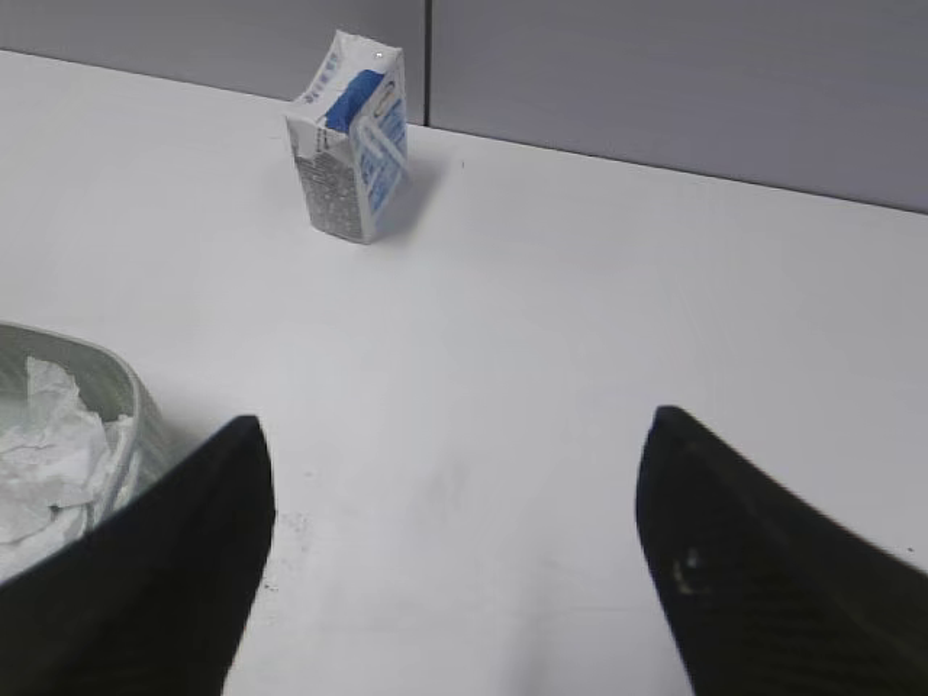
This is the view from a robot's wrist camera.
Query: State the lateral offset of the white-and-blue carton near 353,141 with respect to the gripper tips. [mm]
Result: Measured left/right from the fingertips, the white-and-blue carton near 353,141 sits 48 mm left.
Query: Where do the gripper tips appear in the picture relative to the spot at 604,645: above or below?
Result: The gripper tips appear above the spot at 604,645 in the picture.
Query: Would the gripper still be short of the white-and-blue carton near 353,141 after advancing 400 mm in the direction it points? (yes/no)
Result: No
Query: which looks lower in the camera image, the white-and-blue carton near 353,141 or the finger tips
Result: In the camera image, the finger tips appear lower than the white-and-blue carton near 353,141.
